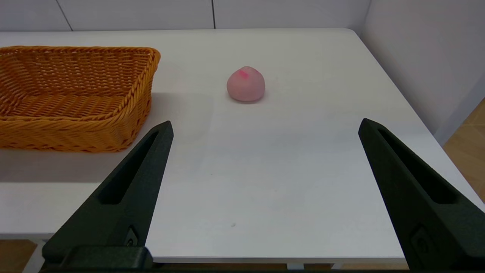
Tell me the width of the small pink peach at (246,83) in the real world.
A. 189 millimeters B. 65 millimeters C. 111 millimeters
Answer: B.
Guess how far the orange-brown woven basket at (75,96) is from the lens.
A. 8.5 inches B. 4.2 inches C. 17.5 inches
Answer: C.
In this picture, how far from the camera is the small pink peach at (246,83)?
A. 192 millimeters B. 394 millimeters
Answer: B.
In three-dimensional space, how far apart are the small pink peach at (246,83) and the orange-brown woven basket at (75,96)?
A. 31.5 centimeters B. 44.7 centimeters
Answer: A.
